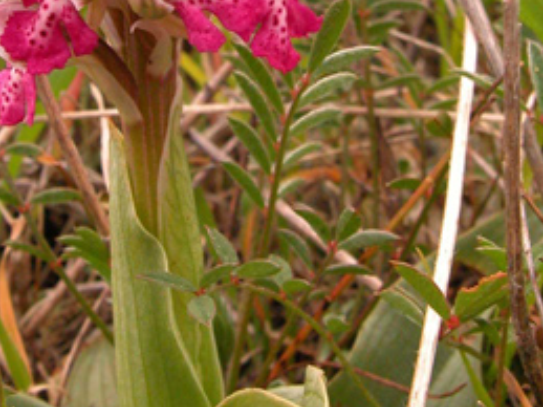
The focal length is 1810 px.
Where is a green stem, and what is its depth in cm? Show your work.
Location: (265, 233)
Opposite edges: (227, 393), (307, 74)
Span in the image = √((307 − 227)² + (393 − 74)²) = 329 px
Actual span ≈ 4.8 cm
Distance from the camera = focal length × actual span / span in the image = 1810 × 4.8 / 329 = 26.4 cm
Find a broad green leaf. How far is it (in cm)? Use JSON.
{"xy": [149, 343], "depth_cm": 23.4}
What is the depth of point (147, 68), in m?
0.237
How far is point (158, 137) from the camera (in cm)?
23.7
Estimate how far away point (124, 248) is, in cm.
23.4
